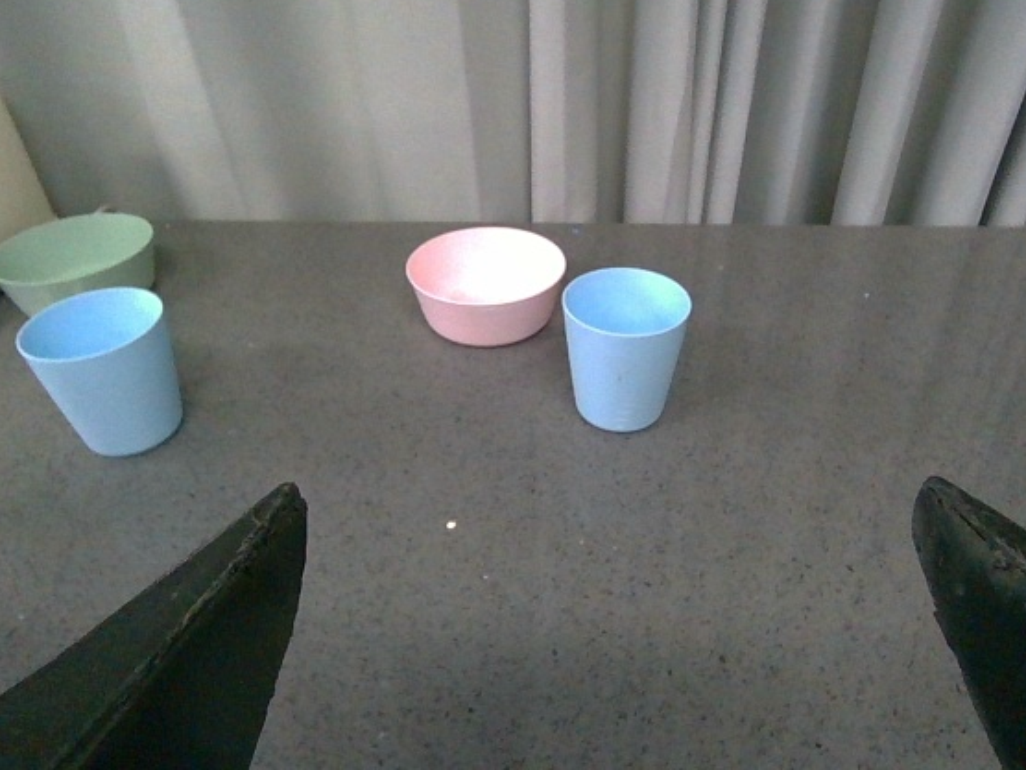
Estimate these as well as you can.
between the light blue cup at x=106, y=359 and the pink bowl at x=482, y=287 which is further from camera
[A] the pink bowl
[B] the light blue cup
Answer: A
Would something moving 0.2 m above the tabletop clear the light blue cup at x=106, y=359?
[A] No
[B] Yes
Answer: B
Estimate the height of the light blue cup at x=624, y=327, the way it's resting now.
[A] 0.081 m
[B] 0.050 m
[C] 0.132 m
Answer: A
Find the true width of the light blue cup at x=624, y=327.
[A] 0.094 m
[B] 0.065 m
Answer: B
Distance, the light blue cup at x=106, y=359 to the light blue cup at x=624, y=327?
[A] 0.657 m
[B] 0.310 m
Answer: B
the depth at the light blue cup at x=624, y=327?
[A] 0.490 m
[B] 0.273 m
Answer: A
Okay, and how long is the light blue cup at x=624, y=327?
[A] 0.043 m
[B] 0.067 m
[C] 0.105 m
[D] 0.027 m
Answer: C
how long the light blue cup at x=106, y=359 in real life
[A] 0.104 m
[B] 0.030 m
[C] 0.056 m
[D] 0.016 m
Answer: A
